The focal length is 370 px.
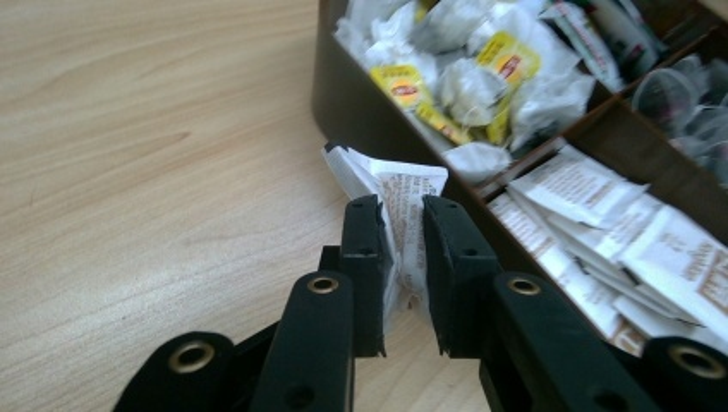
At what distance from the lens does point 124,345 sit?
145mm

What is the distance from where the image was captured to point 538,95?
18.5 centimetres

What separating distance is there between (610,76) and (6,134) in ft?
1.054

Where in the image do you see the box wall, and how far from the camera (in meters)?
[361, 110], 0.169 meters

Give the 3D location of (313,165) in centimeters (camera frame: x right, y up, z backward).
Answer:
(-2.7, 2.2, -20.2)

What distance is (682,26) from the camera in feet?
0.888

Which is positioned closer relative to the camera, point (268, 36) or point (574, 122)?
point (574, 122)

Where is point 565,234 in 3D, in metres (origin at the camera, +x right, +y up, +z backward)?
(0.099, -0.014, -0.182)

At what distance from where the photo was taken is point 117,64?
20.5cm

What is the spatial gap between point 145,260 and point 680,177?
26.6 centimetres

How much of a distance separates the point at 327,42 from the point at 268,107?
64 millimetres

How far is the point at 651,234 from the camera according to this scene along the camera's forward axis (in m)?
0.180

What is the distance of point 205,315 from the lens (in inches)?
6.16

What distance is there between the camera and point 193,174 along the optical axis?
18.5 cm

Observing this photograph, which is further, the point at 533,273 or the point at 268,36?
the point at 268,36

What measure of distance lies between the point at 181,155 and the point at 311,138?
0.068 meters

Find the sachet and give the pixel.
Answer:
(404, 194)

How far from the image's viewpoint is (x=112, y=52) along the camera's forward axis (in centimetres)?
20.9

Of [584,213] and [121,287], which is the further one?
[584,213]
